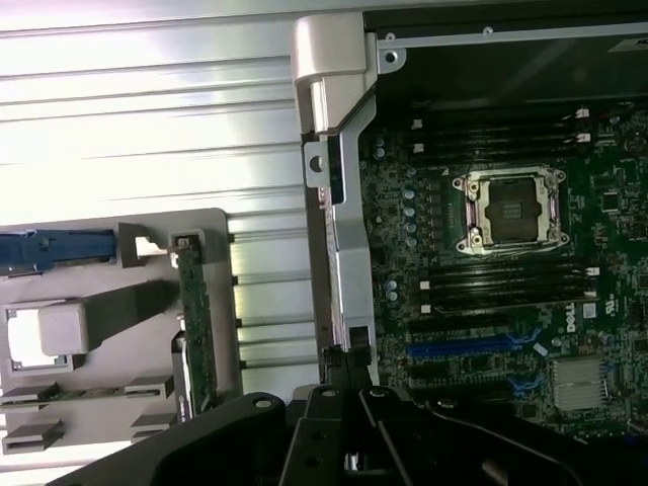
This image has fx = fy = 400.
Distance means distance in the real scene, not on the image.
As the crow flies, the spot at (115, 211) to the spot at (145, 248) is 5 cm.
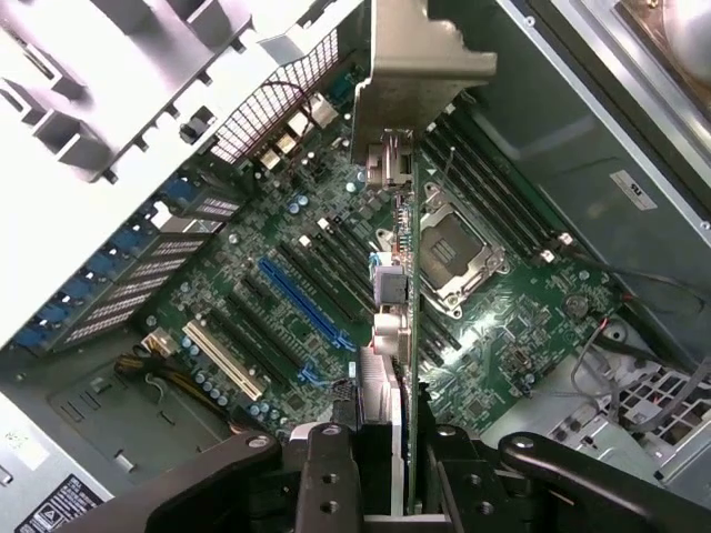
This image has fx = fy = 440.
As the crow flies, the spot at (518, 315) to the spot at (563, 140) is 16 cm.
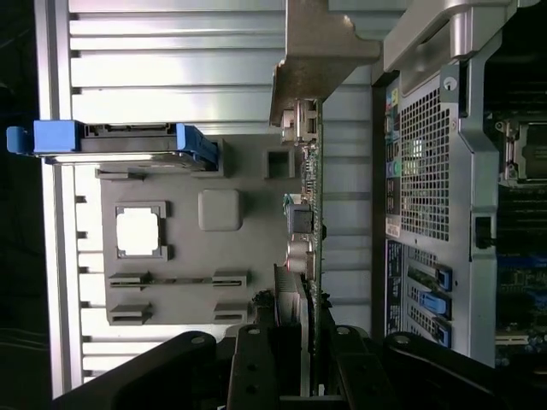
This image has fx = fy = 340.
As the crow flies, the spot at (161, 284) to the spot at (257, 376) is 29 cm.
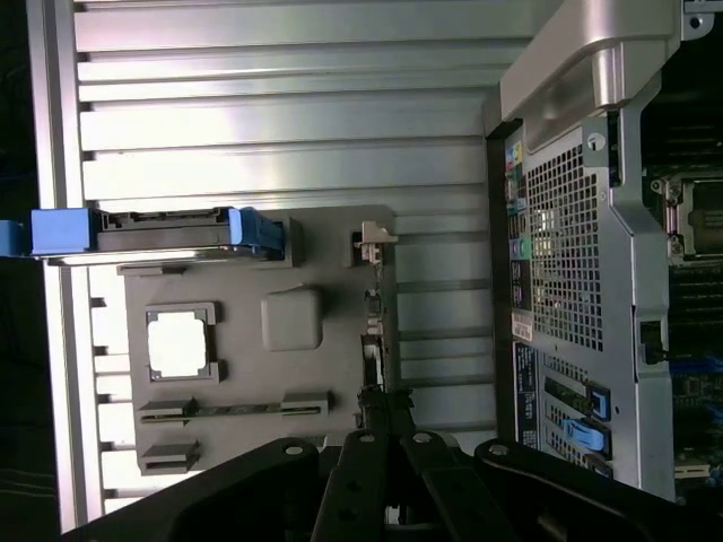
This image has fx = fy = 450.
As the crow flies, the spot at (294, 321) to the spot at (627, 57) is 20 cm.
